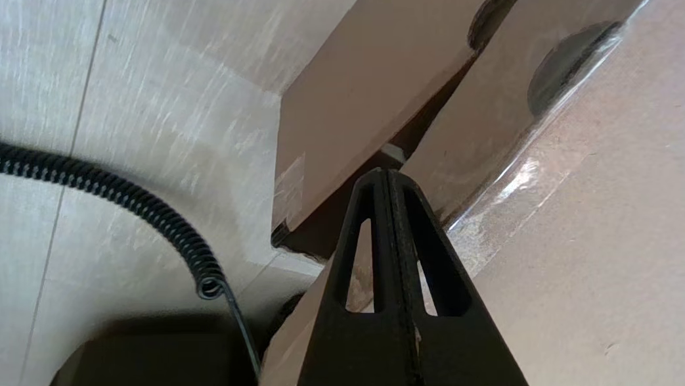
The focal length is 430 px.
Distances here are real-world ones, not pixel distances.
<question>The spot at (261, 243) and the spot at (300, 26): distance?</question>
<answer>About 23.6 centimeters.</answer>
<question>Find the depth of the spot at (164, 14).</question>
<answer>About 26.1 centimeters.</answer>
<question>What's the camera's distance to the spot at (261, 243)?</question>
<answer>About 43.8 centimeters.</answer>
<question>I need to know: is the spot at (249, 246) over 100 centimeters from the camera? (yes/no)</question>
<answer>No.</answer>
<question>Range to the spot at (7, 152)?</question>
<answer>About 32.3 centimeters.</answer>
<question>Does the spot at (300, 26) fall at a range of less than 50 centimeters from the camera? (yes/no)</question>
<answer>Yes.</answer>
